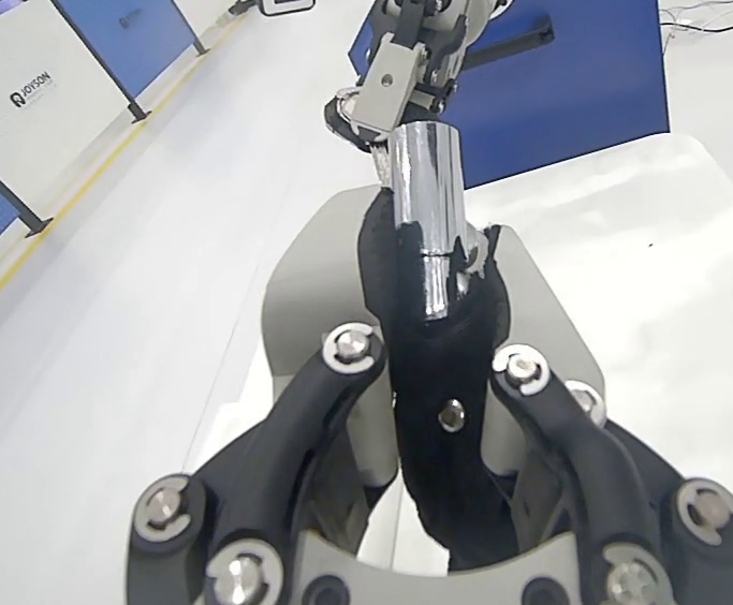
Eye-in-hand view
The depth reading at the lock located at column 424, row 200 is 0.12m.
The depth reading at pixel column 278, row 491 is 0.07m.
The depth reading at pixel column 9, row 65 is 3.47m.
